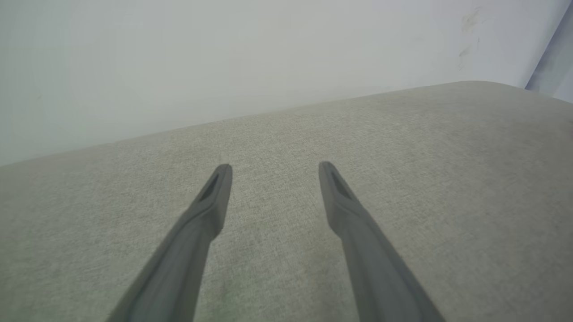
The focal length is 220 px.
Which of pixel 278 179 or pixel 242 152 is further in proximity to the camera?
pixel 242 152

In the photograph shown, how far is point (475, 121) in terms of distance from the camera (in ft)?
0.943

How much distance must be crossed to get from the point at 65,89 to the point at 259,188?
0.443 m

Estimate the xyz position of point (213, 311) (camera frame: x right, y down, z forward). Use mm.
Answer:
(-38, 83, 113)

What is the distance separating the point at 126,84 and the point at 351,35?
48.5cm

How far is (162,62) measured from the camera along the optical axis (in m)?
0.405

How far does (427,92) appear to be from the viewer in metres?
0.414

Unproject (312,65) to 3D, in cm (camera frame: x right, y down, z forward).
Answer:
(6.1, -20.8, 50.6)

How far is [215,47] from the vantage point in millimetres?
421

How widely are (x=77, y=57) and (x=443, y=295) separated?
22.18 inches

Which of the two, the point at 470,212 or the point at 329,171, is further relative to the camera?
the point at 470,212

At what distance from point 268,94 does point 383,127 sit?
30.0cm

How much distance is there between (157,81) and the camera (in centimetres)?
41.7

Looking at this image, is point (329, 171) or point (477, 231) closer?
point (329, 171)

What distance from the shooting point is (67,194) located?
0.194 m

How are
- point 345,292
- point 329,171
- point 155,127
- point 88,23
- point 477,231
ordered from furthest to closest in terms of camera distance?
point 155,127, point 88,23, point 477,231, point 345,292, point 329,171

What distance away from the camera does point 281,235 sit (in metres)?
0.150

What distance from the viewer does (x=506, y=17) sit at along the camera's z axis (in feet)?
2.091

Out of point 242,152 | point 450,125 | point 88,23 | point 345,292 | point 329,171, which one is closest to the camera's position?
point 329,171

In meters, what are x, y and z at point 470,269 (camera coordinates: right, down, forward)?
(0.112, 0.070, 0.127)

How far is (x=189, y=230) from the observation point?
7.0cm

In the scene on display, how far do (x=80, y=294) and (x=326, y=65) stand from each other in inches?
21.22

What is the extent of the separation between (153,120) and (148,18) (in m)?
0.191
